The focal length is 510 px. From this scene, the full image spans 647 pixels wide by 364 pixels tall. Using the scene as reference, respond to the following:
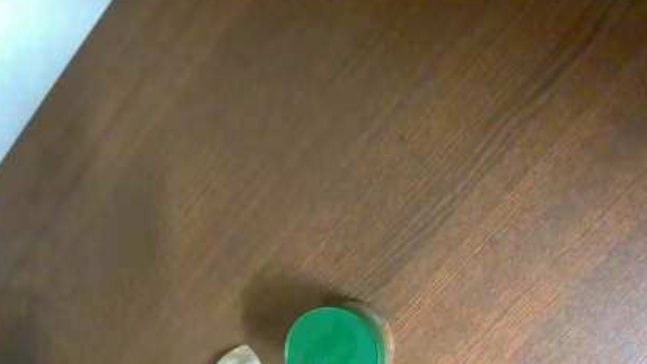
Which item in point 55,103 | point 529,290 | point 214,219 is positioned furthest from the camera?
point 55,103

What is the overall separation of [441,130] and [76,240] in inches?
14.89

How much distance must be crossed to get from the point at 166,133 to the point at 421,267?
0.276 meters

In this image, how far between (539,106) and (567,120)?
22 millimetres

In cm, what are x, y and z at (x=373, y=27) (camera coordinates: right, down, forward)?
(4.2, -13.5, 46.8)

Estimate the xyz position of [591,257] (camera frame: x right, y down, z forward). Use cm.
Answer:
(19.1, 5.5, 39.4)

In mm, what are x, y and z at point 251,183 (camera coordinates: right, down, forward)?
(-68, 2, 471)

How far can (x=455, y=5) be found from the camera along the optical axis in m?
0.452

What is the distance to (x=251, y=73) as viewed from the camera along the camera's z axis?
0.491 meters

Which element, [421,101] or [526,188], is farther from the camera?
[421,101]

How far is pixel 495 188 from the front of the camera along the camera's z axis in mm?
419

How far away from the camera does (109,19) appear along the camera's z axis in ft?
1.796

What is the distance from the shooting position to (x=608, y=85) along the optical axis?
1.355ft

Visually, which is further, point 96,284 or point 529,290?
point 96,284

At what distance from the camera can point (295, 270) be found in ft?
1.464

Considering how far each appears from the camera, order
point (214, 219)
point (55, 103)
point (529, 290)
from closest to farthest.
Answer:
point (529, 290) < point (214, 219) < point (55, 103)

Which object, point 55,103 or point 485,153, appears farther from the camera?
point 55,103

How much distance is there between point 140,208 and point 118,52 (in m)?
0.176

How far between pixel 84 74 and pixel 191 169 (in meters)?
0.182

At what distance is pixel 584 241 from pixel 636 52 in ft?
0.472

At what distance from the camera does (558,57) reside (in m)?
0.425

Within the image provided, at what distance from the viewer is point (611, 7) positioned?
16.63 inches

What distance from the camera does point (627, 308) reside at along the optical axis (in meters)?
0.383
